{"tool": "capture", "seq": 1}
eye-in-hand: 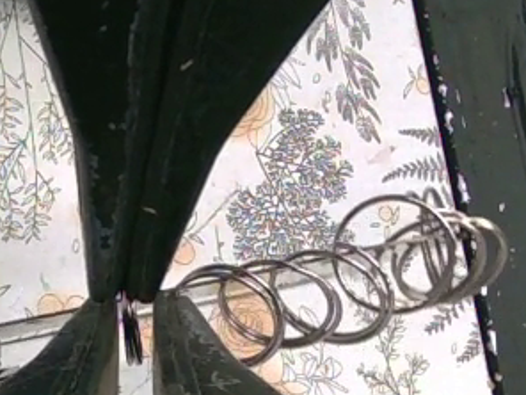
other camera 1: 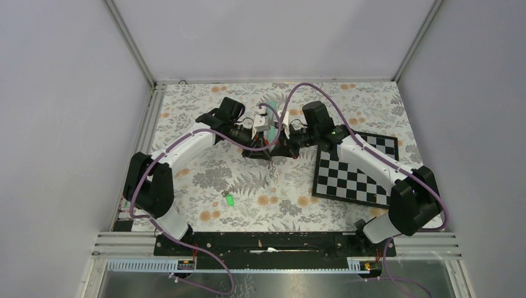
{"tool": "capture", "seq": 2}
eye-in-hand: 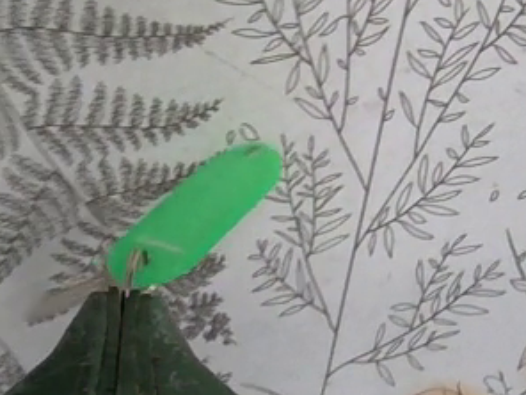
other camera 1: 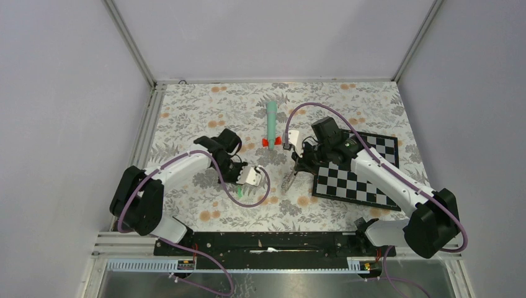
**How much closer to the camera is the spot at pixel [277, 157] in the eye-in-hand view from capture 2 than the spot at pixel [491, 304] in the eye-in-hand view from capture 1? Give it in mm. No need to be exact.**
190

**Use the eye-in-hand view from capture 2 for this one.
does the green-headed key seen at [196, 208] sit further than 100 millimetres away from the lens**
yep

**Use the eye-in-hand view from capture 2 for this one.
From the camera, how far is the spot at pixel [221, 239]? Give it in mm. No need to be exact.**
193

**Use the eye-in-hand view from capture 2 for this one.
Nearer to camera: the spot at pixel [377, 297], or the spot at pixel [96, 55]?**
spot at pixel [96, 55]

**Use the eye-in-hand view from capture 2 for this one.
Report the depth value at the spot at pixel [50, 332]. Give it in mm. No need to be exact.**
198

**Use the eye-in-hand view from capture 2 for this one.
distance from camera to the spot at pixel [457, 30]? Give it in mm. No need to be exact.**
180

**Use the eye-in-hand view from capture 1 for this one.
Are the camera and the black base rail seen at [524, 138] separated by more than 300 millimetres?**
yep

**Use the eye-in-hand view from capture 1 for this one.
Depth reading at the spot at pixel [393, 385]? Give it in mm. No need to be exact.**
345

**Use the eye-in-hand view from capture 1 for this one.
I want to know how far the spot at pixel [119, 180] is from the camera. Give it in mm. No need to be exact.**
103

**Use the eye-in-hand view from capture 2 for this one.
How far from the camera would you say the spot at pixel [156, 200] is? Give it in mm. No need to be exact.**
187

